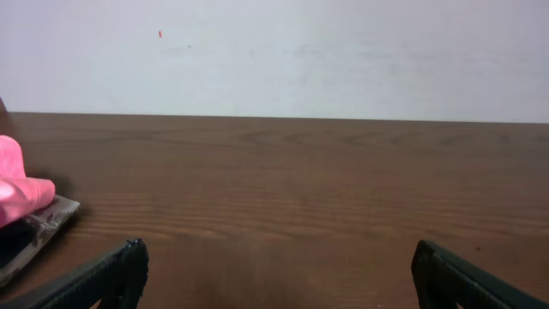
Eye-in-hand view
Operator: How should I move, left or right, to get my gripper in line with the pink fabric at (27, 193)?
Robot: Left.
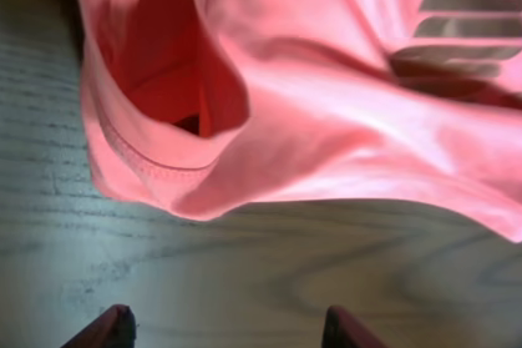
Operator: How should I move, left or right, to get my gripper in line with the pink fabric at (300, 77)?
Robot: Right.
